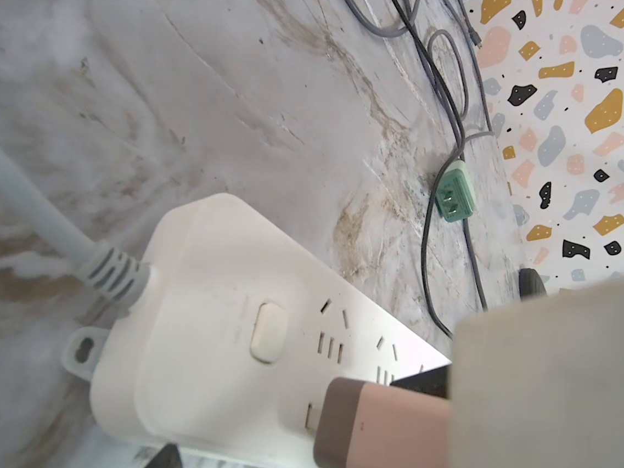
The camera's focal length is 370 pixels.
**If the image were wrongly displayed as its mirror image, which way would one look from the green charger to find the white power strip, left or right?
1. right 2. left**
1

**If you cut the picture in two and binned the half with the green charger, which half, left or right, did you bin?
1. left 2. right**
2

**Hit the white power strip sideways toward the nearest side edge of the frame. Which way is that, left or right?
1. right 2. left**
2

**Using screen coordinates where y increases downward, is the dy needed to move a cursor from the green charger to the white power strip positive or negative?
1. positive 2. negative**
1

